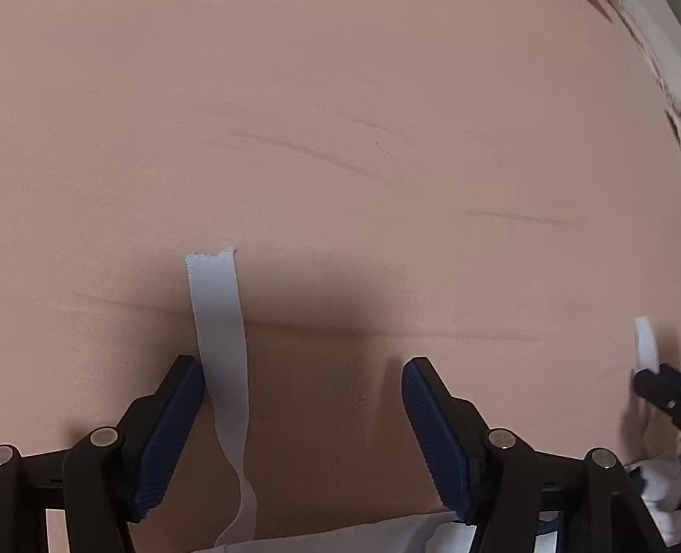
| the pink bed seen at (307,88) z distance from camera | 14 cm |
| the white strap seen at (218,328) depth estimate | 11 cm |
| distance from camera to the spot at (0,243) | 9 cm |
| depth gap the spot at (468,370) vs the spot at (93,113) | 3 cm |
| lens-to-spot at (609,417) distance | 17 cm |
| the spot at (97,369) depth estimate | 9 cm |
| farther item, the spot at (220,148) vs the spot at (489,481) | The spot at (220,148) |
